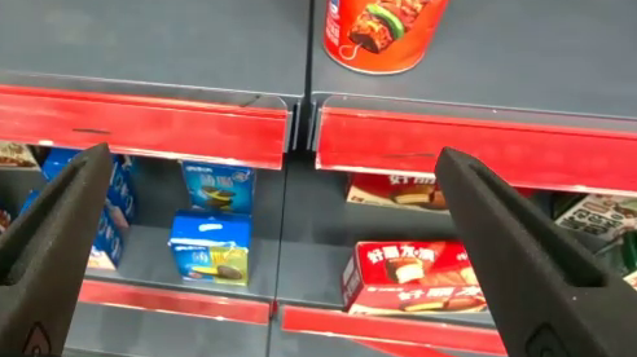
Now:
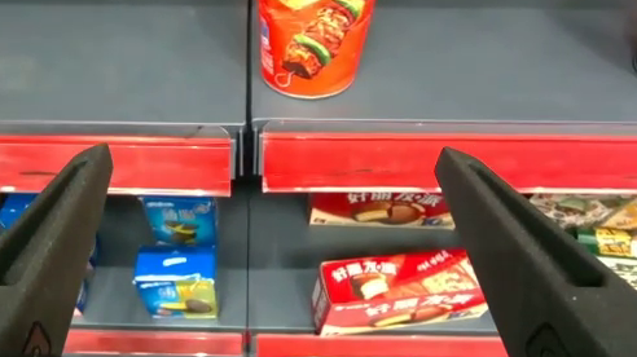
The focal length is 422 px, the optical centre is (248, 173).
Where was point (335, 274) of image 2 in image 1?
[371, 255]
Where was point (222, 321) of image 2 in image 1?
[250, 289]
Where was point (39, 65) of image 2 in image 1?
[95, 20]
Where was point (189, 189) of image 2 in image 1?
[238, 159]
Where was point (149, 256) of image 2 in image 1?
[185, 220]
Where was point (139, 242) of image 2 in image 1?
[176, 205]
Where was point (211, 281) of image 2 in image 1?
[245, 250]
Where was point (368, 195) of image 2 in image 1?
[411, 178]
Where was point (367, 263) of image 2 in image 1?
[404, 247]
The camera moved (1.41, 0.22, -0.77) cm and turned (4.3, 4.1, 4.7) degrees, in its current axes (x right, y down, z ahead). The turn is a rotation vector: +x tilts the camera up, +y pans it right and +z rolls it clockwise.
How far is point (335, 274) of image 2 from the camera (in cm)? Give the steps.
Same point in image 1: (371, 255)
Lens distortion: small
Without the rotation = (371, 255) rotated by (-4.3, -4.1, -4.7) degrees = (348, 277)
Shift in x = 348 − 335 = 13 px
Pixels from centre = 348 − 248 = 100 px
Depth = (focal length × move right − pixels from centre × move ahead) ÷ shift = (422 × 1.41 − 100 × (-0.77)) ÷ 13 = (595.02 − (-77)) ÷ 13 = 672.02 ÷ 13 = 51.7 cm
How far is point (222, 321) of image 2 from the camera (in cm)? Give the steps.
Same point in image 1: (250, 289)
Lens distortion: small
Without the rotation = (250, 289) rotated by (-4.3, -4.1, -4.7) degrees = (231, 325)
Shift in x = 231 − 222 = 9 px, too small to triangulate
Estimated depth ≈ 57.3 cm
